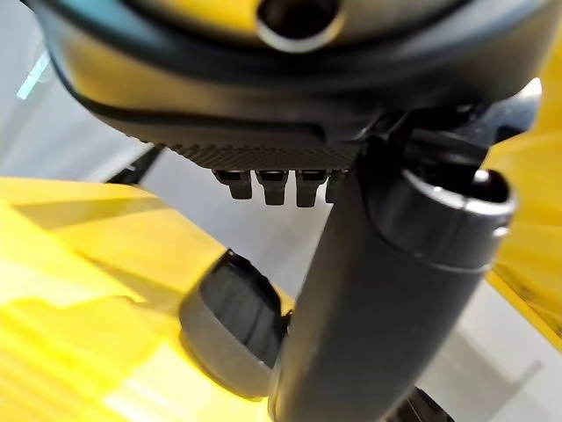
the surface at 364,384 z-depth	8 cm
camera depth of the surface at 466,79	5 cm
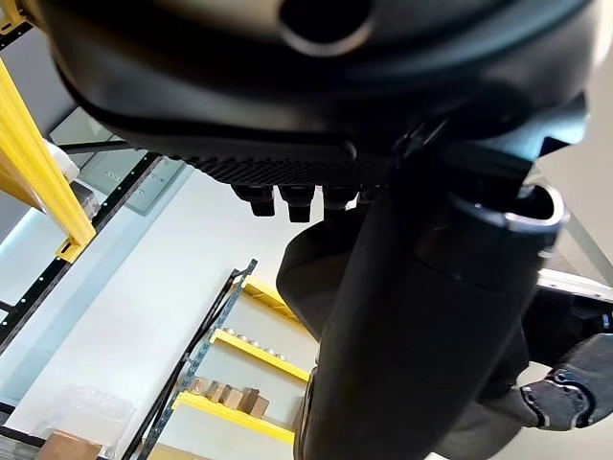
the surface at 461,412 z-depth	8 cm
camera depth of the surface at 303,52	4 cm
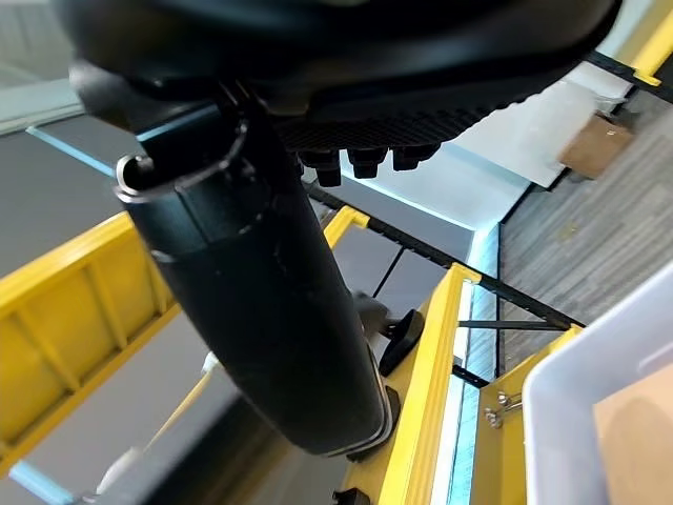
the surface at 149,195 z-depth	5 cm
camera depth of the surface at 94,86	5 cm
